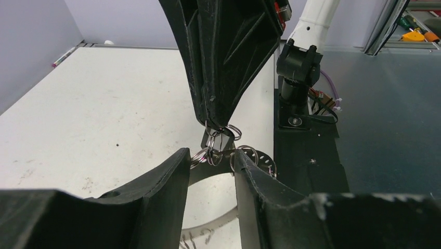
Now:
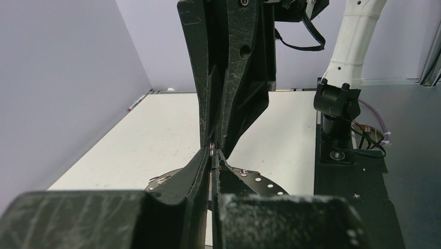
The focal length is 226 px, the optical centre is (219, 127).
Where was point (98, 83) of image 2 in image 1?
[0, 25]
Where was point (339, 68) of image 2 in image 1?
[308, 28]
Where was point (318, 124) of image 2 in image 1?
[275, 88]
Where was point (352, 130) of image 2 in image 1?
[308, 96]
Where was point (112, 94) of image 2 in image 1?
[26, 43]
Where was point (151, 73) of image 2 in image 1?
[81, 20]
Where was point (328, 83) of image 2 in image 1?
[295, 44]
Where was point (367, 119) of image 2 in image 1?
[321, 84]
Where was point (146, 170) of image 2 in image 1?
[84, 141]
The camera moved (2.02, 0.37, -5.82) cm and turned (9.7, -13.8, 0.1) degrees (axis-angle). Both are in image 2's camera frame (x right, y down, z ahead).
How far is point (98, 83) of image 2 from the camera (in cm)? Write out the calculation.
Match in image 1: (0, 25)
Lens distortion: small
Without the rotation = (0, 25) rotated by (-9.7, 13.8, -0.1) degrees = (95, 81)
Shift in x = 95 - 98 = -3 px, too small to triangulate
Depth by eye ≈ 82.7 cm
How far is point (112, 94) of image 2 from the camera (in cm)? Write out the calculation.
Match in image 1: (26, 43)
Lens distortion: small
Without the rotation = (26, 43) rotated by (-9.7, 13.8, -0.1) degrees = (111, 94)
Shift in x = 111 - 112 = -1 px, too small to triangulate
Depth by eye ≈ 89.0 cm
